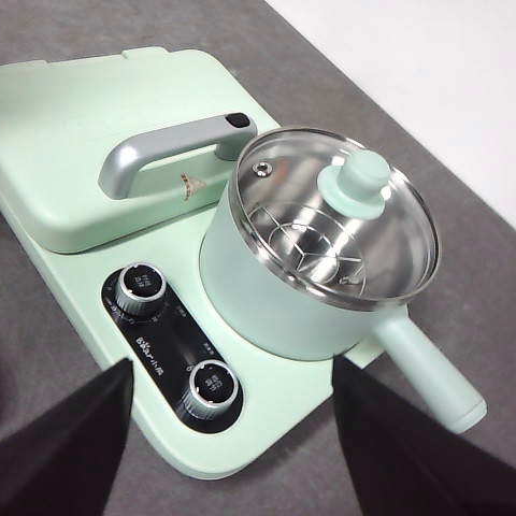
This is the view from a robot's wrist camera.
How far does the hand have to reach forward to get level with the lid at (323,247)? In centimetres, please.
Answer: About 26.8 cm, forward only.
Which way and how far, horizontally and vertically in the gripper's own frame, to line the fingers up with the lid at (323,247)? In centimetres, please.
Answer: The in-plane displacement from the gripper axis to the lid at (323,247) amounts to 7.4 cm right and 6.5 cm down.
